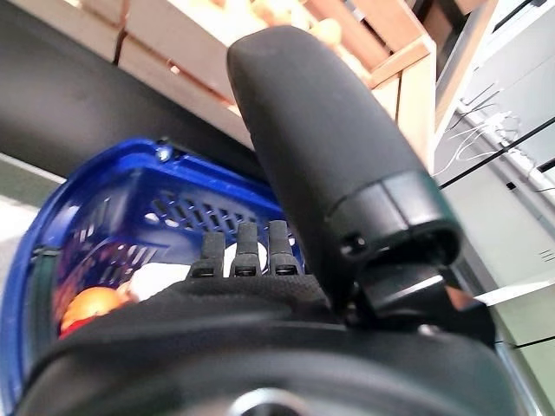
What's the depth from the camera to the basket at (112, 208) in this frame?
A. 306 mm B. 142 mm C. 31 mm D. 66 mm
A
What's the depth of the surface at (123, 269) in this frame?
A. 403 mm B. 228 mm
A
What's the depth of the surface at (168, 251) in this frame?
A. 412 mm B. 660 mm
A
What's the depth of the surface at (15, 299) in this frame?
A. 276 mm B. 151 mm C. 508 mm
B
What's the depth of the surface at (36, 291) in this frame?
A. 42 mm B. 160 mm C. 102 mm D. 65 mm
B
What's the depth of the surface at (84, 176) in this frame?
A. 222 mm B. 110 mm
A
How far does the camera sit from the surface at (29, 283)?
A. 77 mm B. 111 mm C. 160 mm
C
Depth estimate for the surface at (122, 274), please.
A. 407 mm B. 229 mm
A
